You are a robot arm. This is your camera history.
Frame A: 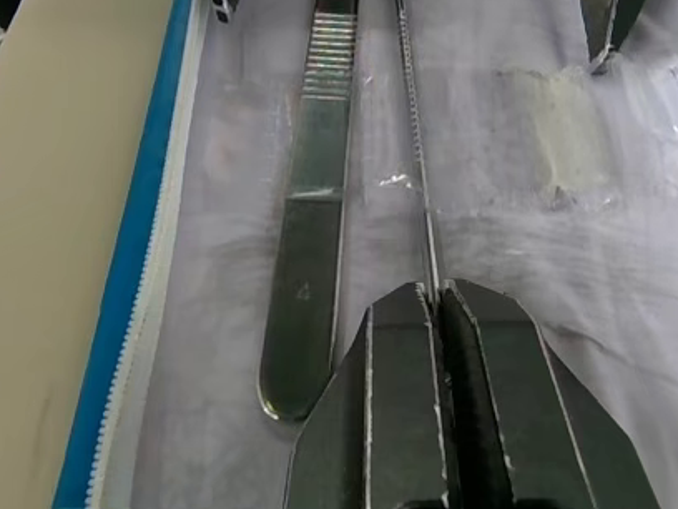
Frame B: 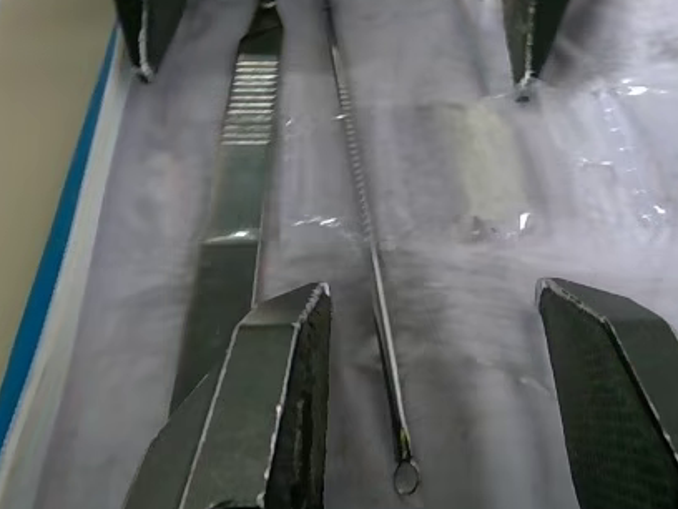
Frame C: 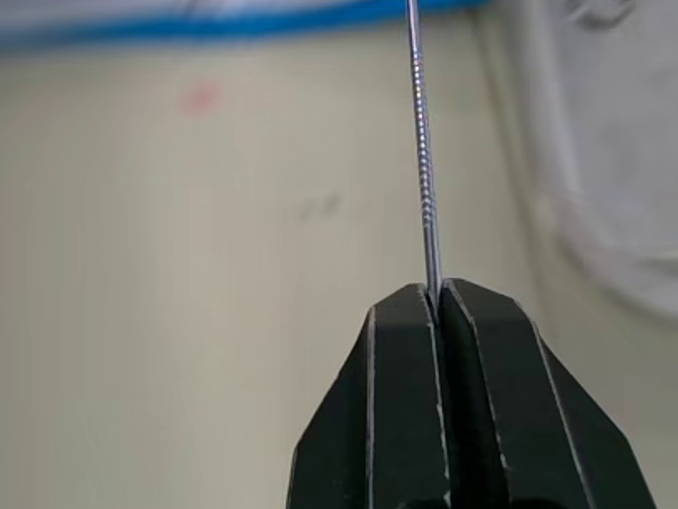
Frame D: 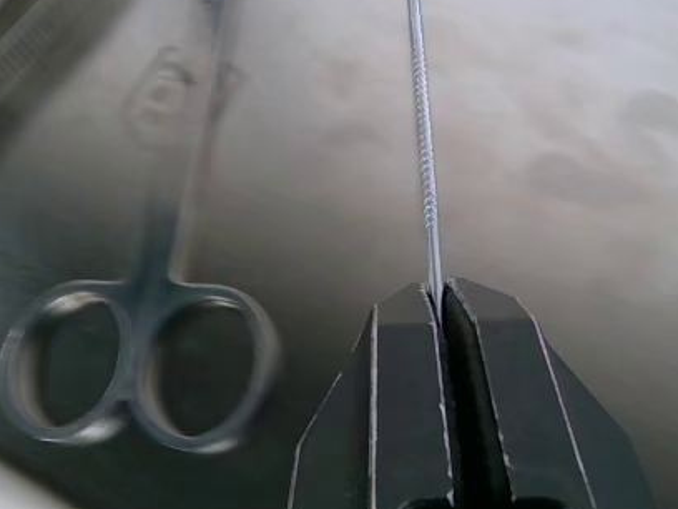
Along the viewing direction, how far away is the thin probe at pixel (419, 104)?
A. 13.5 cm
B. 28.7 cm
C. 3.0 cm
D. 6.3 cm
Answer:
A.
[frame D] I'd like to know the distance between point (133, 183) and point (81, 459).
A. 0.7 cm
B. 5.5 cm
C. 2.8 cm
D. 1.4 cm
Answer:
B.
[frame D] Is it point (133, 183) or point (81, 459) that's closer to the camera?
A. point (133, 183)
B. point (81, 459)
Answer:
B.
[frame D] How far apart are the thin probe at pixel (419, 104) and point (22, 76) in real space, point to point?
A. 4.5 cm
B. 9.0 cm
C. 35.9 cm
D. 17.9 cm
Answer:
B.
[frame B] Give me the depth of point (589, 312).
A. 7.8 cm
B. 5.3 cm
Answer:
A.
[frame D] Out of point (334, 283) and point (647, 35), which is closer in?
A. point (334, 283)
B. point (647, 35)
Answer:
A.
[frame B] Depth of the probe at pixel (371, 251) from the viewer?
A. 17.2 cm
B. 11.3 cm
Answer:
B.
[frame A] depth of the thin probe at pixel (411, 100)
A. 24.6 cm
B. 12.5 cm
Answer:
B.
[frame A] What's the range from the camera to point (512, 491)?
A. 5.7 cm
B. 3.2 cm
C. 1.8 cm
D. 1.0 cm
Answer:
A.
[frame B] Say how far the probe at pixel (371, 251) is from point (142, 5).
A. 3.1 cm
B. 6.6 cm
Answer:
B.
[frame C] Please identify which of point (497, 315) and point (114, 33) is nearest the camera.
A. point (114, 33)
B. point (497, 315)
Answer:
B.
